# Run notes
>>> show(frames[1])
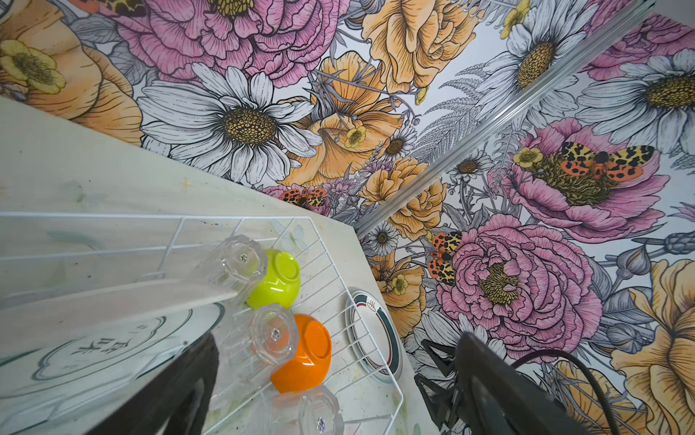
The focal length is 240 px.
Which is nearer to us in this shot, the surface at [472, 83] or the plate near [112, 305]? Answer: plate near [112, 305]
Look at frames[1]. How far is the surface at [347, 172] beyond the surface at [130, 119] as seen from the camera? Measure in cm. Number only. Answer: 29.4
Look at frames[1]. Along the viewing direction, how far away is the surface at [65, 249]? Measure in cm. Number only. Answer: 28.1
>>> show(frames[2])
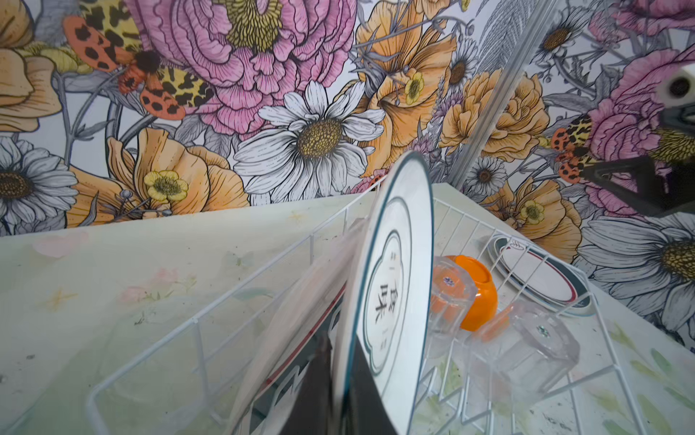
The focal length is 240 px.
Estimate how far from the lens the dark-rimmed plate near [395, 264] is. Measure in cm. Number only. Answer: 17.1
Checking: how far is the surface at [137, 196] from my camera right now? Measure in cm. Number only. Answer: 39.8
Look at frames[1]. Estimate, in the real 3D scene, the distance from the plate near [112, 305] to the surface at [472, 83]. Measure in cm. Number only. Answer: 76.7
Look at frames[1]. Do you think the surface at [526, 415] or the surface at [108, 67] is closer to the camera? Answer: surface at [526, 415]
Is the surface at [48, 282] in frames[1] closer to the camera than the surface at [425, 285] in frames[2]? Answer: no
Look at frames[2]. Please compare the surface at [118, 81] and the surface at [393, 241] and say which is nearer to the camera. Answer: surface at [393, 241]
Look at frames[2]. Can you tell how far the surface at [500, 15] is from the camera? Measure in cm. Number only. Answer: 58.5
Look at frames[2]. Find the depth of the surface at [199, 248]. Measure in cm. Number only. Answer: 38.0
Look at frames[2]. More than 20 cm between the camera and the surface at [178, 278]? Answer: yes
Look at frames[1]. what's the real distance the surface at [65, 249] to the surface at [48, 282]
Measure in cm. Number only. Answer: 4.0
